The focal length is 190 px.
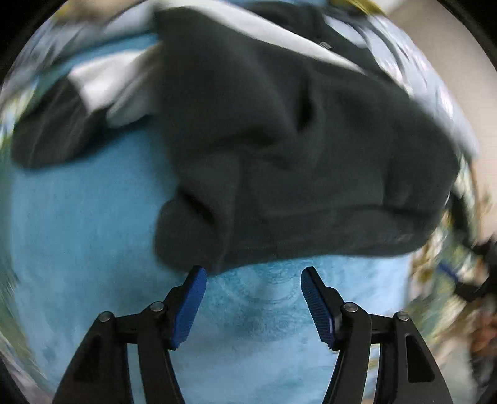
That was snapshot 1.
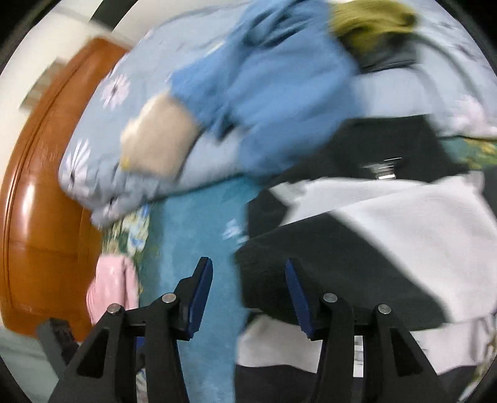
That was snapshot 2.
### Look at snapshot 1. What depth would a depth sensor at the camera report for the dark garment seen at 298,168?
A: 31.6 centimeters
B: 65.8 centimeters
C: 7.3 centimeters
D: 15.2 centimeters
D

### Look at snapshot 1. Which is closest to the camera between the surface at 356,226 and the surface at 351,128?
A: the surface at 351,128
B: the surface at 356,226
A

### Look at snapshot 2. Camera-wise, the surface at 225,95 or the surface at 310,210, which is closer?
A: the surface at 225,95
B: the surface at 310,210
B

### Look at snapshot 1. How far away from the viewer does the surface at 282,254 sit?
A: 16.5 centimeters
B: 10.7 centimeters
A

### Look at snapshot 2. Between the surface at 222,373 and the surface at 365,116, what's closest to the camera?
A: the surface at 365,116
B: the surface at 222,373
A

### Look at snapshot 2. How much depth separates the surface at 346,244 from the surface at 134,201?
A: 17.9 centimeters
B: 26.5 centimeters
B

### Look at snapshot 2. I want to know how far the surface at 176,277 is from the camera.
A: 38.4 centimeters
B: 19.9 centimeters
A

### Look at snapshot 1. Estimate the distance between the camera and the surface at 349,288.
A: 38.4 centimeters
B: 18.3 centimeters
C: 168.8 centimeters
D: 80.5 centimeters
B

